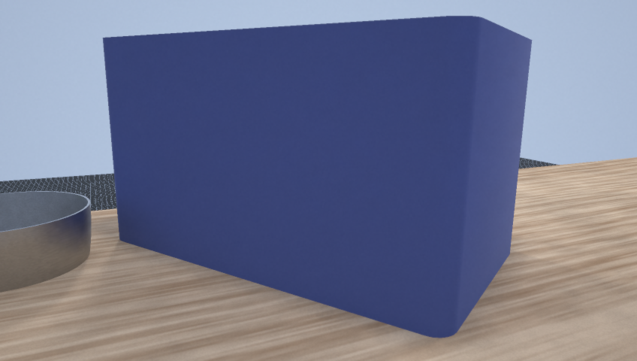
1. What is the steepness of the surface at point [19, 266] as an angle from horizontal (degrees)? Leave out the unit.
83
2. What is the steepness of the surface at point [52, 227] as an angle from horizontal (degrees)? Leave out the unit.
89
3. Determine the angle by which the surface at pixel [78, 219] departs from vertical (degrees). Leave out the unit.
1
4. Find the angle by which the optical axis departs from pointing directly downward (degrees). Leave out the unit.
78
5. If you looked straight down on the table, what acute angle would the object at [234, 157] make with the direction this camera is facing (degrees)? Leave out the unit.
57
